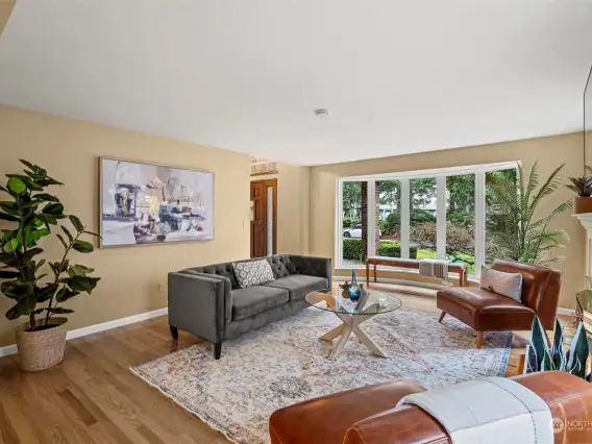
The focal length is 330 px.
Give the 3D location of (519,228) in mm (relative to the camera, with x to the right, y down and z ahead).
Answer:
(2964, 90, 4399)

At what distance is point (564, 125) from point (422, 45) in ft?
9.98

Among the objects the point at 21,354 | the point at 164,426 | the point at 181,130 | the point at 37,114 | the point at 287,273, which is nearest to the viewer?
the point at 164,426

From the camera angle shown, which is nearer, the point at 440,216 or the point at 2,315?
the point at 2,315

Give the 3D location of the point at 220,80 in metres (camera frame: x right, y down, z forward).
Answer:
(-0.61, -1.13, 2.63)

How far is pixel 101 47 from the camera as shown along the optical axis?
2109mm

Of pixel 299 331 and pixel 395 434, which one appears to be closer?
pixel 395 434

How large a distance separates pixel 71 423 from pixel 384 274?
5.32 meters

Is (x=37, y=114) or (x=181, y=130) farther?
(x=181, y=130)

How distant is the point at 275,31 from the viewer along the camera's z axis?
1.95 metres

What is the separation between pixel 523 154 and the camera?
4.73 metres

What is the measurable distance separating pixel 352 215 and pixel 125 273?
438 centimetres

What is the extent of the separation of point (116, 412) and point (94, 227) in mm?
2232

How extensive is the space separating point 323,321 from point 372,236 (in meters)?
2.97

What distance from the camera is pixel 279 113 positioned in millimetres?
3439

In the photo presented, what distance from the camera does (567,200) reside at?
4.42m

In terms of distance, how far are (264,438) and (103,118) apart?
3478 millimetres

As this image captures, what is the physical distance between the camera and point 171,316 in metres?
3.39

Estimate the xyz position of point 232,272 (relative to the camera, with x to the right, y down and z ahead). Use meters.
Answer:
(-0.78, 0.62, 4.04)

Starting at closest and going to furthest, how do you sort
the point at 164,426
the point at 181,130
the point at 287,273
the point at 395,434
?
1. the point at 395,434
2. the point at 164,426
3. the point at 181,130
4. the point at 287,273

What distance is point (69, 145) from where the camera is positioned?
3.53 m

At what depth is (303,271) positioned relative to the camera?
15.8 ft

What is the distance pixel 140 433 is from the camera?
199 cm
